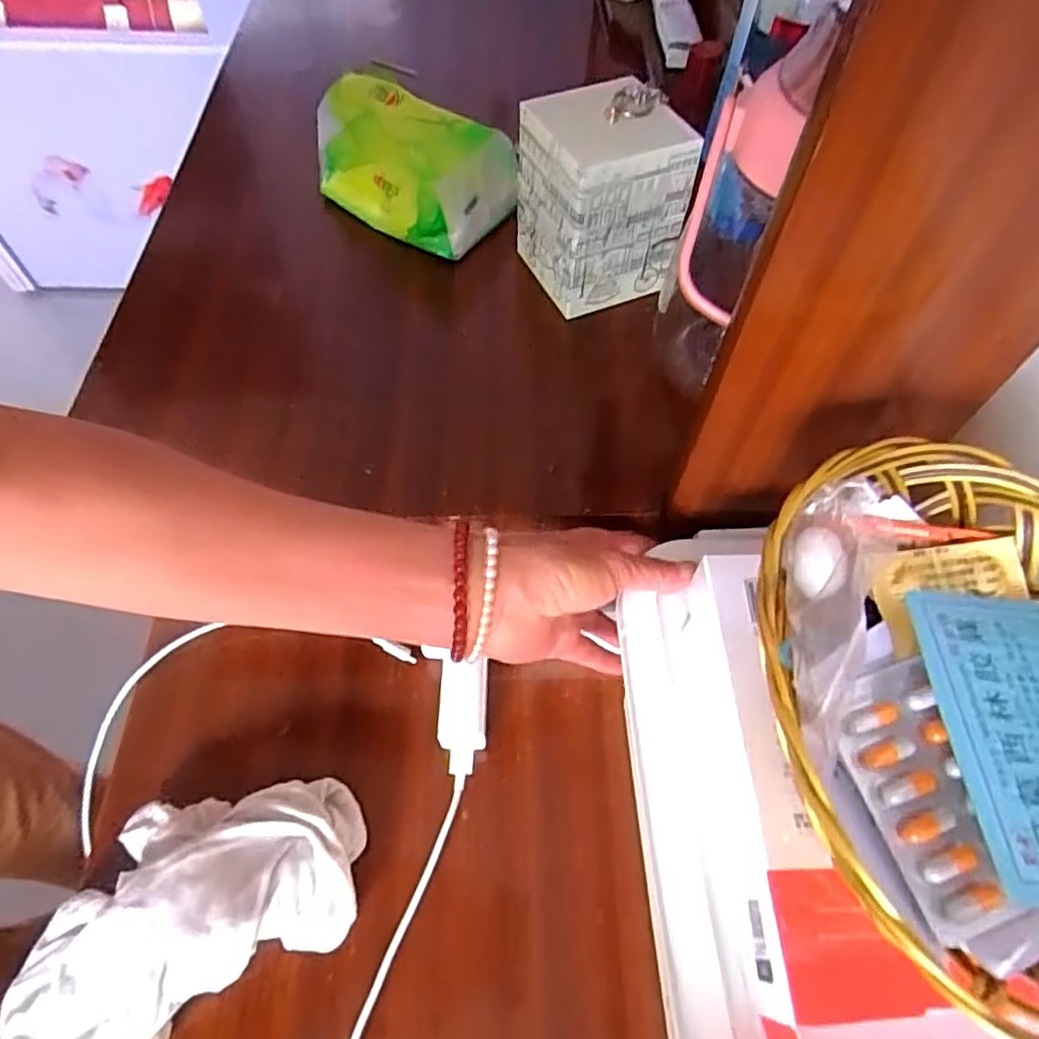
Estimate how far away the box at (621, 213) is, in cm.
41.3
